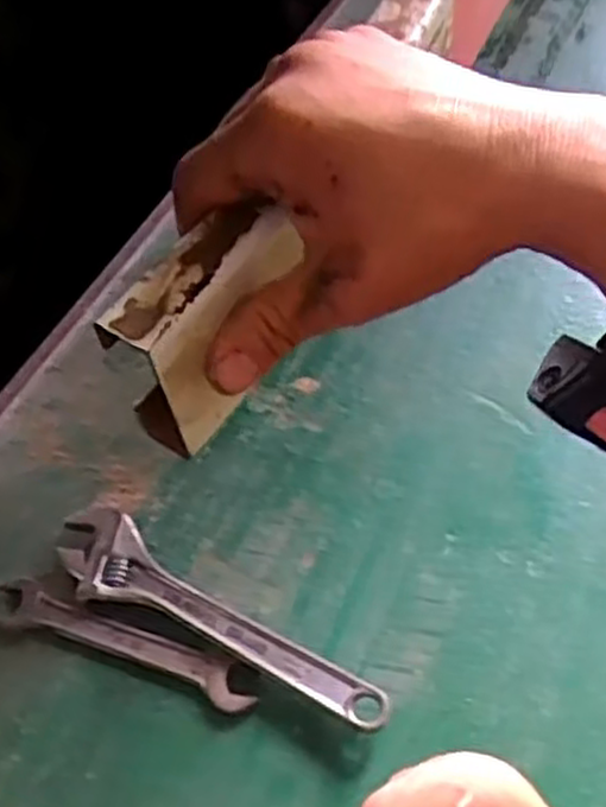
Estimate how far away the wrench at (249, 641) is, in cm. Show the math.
Opposite edges: (57, 548), (390, 704)
Actual span across the view ≈ 27.2 cm
Span in the image = √((390 - 57)² + (704 - 548)²) = 368 px
Focal length ≈ 900 px
Distance = focal length × actual span / span in the image = 900 × 27.2 / 368 = 66.5 cm
